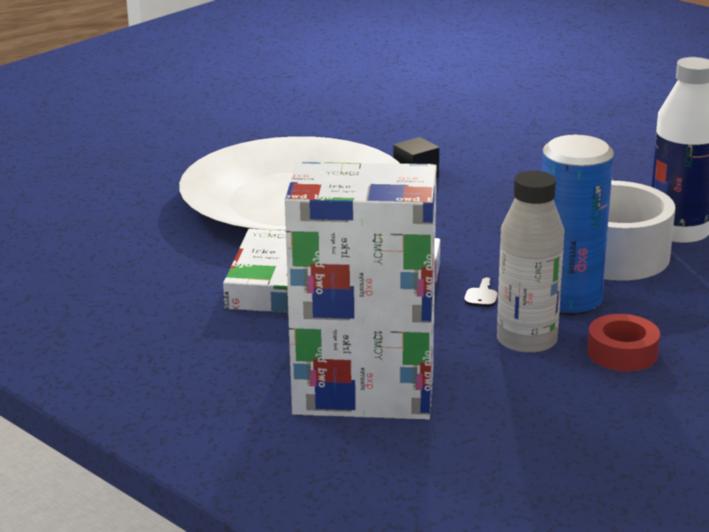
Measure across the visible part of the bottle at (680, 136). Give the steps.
True size ≈ 15.8 cm
Edges: (680, 59), (680, 241)
Size in the image = 241 − 59 = 182 px
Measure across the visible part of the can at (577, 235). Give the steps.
True size ≈ 14.0 cm
Edges: (577, 135), (577, 314)
Size in the image = 314 − 135 = 179 px
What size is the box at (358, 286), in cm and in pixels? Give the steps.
True size ≈ 17.6 cm
Edges: (356, 416), (360, 163)
Size in the image = √((360 − 356)² + (416 − 163)²) = 253 px
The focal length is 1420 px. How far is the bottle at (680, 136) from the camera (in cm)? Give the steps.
Depth = focal length × true size / size in the image = 1420 × 15.8 / 182 = 123.3 cm
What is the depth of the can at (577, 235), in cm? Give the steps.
Depth = focal length × true size / size in the image = 1420 × 14.0 / 179 = 111.1 cm
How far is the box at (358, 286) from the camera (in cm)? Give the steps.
Depth = focal length × true size / size in the image = 1420 × 17.6 / 253 = 98.8 cm
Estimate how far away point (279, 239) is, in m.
1.190
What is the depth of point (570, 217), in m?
1.078
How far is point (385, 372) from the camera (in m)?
0.976
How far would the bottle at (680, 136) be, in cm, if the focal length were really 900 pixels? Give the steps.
Depth = focal length × true size / size in the image = 900 × 15.8 / 182 = 78.1 cm
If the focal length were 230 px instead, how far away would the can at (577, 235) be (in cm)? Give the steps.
Depth = focal length × true size / size in the image = 230 × 14.0 / 179 = 18.0 cm
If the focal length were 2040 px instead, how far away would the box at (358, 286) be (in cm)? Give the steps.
Depth = focal length × true size / size in the image = 2040 × 17.6 / 253 = 141.9 cm
